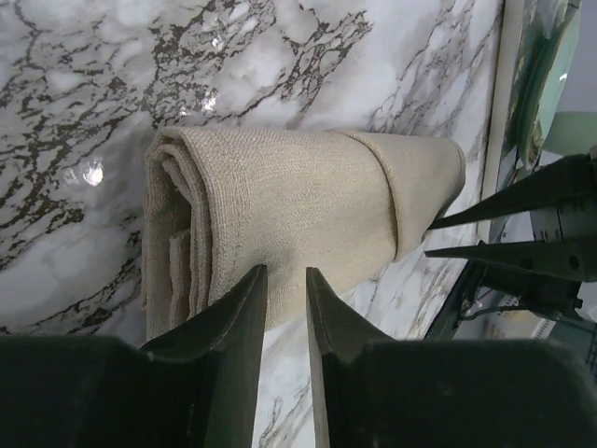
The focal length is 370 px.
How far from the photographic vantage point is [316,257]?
152 millimetres

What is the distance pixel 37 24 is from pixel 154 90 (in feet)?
0.096

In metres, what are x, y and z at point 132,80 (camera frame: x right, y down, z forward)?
(-0.045, -0.040, 0.098)

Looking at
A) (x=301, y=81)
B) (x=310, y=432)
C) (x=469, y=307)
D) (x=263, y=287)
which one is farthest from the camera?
(x=469, y=307)

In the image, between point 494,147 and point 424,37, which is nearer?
point 424,37

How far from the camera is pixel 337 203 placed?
0.492ft

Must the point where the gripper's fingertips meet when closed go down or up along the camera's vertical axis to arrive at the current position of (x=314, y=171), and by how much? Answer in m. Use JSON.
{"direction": "up", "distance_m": 0.040}

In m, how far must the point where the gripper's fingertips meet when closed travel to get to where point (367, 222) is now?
0.051

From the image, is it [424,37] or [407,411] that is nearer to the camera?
[407,411]

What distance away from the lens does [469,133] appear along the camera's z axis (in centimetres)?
34.8

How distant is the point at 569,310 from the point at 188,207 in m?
0.563

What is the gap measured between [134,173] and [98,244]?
23 mm

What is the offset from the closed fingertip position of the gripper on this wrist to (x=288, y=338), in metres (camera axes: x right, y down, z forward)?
(0.000, 0.042, 0.052)

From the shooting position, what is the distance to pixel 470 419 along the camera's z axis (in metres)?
0.029

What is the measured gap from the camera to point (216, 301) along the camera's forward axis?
0.342 ft

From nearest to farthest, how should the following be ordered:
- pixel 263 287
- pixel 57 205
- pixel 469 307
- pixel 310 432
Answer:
1. pixel 57 205
2. pixel 263 287
3. pixel 310 432
4. pixel 469 307

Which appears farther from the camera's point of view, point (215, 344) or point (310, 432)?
point (310, 432)

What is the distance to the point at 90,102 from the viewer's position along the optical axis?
0.091 meters

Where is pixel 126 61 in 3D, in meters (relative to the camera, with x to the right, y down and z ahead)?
(-0.046, -0.044, 0.095)

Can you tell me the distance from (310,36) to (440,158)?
12.8 centimetres

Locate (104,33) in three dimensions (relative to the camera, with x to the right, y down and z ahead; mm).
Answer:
(-48, -48, 89)

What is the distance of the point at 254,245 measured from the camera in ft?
0.392

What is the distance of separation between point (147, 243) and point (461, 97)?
0.283m

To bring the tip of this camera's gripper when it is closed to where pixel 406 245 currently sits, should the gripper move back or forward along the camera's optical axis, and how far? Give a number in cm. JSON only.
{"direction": "forward", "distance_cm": 6.5}

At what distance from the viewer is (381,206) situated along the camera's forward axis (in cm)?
18.0

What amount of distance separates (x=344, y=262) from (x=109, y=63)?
121mm

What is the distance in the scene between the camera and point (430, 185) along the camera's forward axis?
0.726 feet
